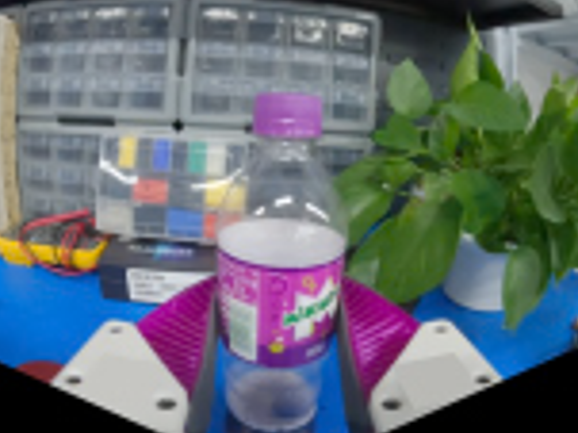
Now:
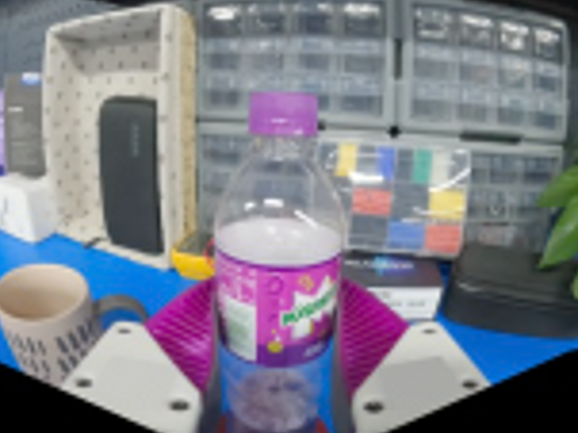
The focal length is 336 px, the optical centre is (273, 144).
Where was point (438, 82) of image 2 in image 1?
[221, 78]
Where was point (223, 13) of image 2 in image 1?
[43, 20]
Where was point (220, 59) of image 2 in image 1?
[37, 62]
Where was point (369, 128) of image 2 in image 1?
[154, 123]
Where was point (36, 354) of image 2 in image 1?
out of view
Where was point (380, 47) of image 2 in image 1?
[165, 47]
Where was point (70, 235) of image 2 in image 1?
out of view
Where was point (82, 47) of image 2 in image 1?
out of view
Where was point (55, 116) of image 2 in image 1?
out of view
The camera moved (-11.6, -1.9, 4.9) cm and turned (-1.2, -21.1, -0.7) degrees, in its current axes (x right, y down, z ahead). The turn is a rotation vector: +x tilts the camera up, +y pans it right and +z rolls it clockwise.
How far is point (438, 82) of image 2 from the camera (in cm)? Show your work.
Match in image 1: (221, 78)
Lens distortion: too large to triangulate
Depth ≈ 38.3 cm
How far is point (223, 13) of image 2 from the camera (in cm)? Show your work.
Match in image 1: (43, 20)
Lens distortion: too large to triangulate
Depth ≈ 44.0 cm
